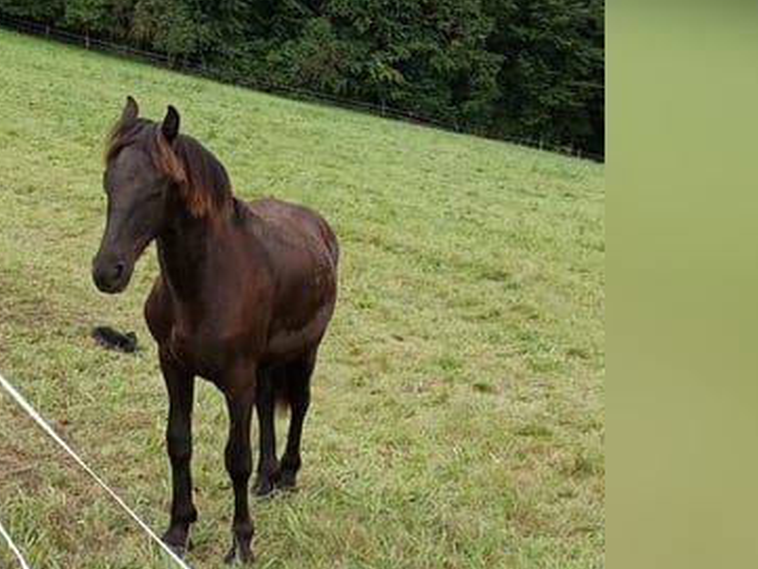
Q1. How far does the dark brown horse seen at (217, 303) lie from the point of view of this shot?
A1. ~158.5 in

